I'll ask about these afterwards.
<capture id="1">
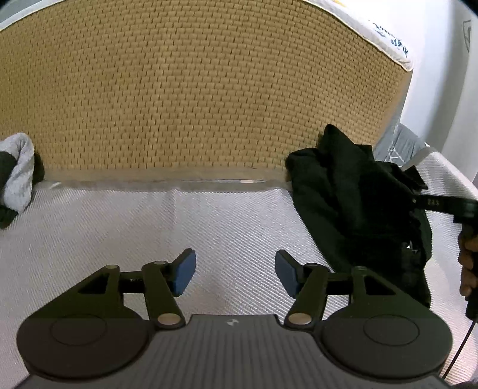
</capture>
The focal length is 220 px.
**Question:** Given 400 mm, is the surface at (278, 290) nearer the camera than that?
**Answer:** yes

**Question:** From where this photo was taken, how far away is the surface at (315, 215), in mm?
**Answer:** Estimated at 306 mm.

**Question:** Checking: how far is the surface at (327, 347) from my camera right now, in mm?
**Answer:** I'd estimate 46 mm.

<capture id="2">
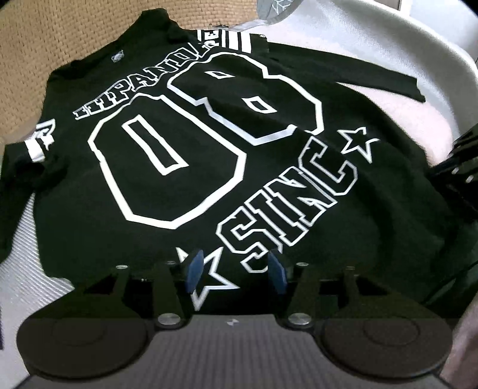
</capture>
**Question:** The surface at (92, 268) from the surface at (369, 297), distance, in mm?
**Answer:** Looks like 186 mm.

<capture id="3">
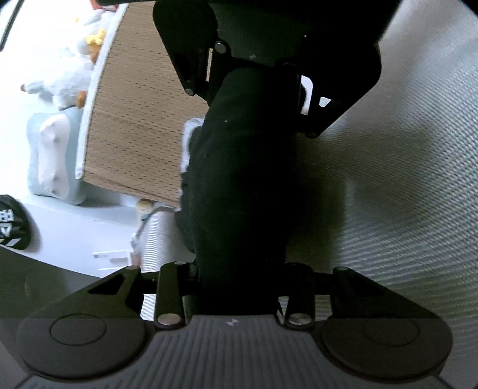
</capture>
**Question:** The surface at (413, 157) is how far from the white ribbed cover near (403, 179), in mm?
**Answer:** The distance is about 18 mm.

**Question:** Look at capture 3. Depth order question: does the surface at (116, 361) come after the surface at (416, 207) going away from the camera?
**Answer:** no

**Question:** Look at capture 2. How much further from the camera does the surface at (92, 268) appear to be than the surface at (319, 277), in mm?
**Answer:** About 63 mm.

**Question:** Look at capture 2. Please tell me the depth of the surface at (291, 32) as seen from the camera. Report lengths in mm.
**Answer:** The depth is 441 mm.

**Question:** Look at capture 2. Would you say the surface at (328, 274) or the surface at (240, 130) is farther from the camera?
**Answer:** The more distant is the surface at (240, 130).

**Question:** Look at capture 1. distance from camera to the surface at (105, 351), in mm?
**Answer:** 40 mm, roughly.

